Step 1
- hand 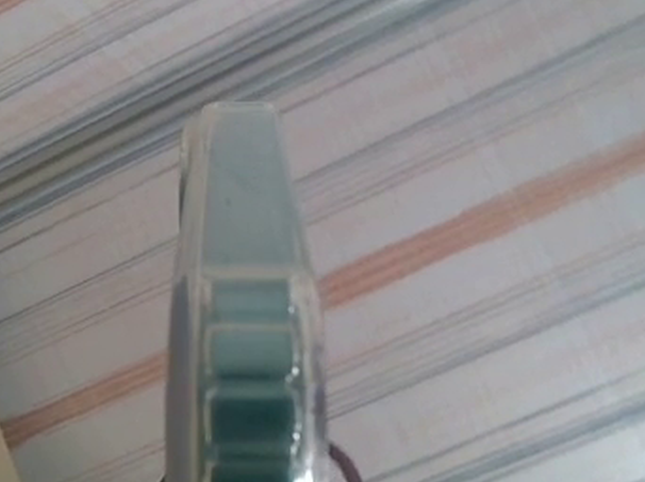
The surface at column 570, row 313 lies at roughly 76cm from the camera.
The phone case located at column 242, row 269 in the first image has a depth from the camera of 7cm.
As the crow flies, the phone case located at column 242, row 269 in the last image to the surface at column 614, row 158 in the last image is 77cm.
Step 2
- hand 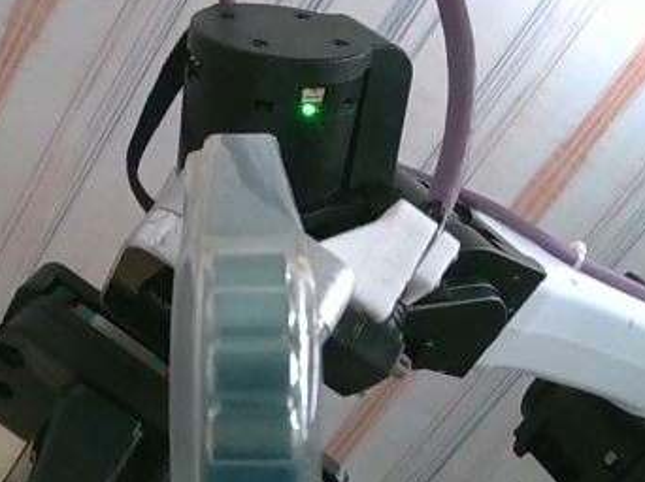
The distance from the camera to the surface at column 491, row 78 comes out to 74cm.
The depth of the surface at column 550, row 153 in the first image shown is 77cm.
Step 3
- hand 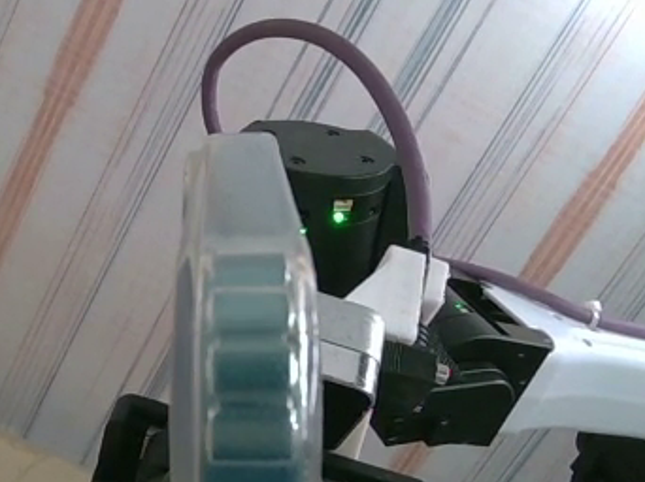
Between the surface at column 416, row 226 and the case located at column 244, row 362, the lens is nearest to the case located at column 244, row 362.
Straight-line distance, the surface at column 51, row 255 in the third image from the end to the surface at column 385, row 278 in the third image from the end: 37cm.
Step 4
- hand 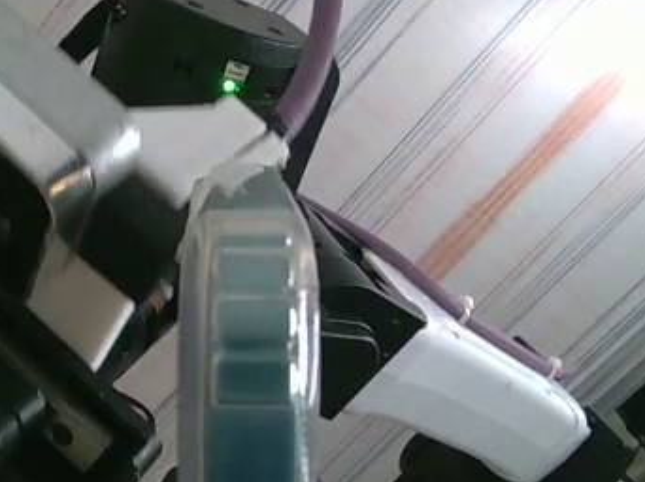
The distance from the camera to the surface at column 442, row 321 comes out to 32cm.
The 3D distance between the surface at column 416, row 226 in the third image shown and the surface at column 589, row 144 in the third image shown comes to 61cm.
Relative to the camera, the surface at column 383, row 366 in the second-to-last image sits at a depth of 18cm.
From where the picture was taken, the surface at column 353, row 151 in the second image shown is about 24cm away.
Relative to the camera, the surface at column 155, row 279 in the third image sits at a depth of 78cm.
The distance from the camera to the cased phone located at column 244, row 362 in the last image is 6cm.
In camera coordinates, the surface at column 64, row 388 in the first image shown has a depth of 78cm.
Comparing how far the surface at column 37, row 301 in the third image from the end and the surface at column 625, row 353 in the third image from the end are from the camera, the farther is the surface at column 625, row 353 in the third image from the end.
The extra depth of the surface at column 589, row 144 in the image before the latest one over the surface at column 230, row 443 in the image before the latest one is 71cm.
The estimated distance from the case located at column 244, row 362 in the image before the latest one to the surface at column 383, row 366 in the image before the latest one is 12cm.
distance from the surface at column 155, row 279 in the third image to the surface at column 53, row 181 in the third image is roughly 15cm
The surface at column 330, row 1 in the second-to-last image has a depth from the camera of 71cm.
